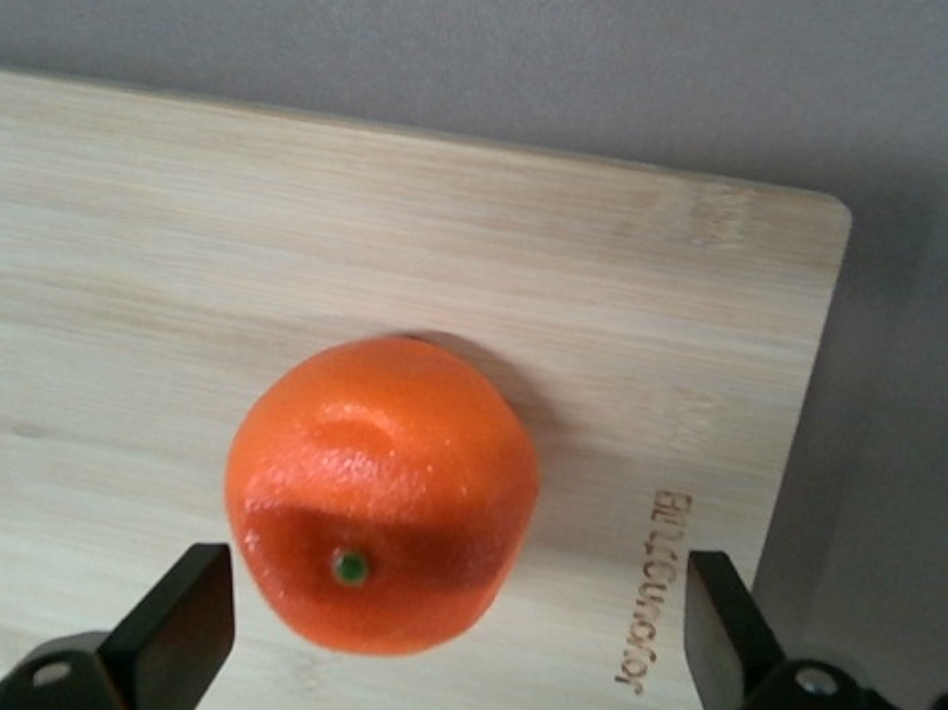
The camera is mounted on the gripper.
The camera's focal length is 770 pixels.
gripper aperture needed for the orange in inches? Answer in JSON.
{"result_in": 2.8}
Estimate depth: the orange. Measure in inches. Answer in JSON.
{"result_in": 6.6}
